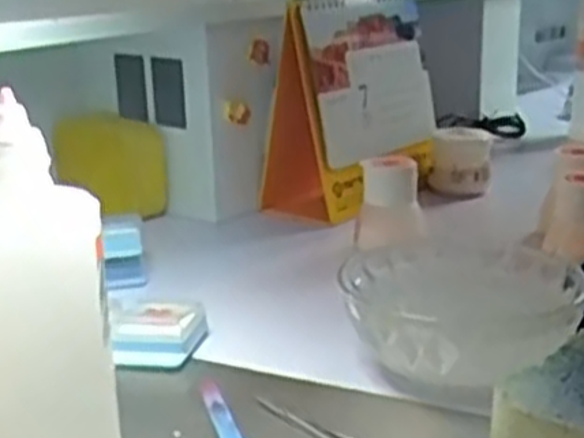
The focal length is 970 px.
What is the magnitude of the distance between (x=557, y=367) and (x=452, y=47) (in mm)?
730

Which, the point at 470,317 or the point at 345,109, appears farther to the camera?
the point at 345,109

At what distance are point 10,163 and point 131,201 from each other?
0.437m

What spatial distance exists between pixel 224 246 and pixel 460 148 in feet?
0.755

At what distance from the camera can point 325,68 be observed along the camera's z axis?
742 millimetres

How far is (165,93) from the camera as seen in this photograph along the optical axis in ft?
2.497

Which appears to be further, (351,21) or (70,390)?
(351,21)

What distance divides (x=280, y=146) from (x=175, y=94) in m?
0.091

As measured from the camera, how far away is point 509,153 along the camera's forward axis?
1026 millimetres

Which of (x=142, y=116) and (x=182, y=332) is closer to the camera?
(x=182, y=332)

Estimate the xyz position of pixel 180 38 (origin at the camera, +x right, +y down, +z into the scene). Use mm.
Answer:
(-83, -134, 729)

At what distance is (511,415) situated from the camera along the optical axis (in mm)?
390

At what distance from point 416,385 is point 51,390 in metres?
0.185

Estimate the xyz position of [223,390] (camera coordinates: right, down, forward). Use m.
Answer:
(-0.033, 0.084, 0.468)

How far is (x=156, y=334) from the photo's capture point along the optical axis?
1.685ft

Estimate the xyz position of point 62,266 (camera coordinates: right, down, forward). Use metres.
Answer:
(-0.082, 0.017, 0.349)

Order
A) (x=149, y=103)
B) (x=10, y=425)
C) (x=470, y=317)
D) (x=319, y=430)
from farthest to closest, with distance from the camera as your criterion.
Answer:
(x=149, y=103), (x=470, y=317), (x=319, y=430), (x=10, y=425)

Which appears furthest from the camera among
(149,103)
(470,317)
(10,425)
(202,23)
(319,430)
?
(149,103)

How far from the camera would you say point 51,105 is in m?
0.826

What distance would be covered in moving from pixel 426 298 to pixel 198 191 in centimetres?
29.1

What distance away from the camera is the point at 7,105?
1.108ft

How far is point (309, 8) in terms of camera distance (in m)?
0.730

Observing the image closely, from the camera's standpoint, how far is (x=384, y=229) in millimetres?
664
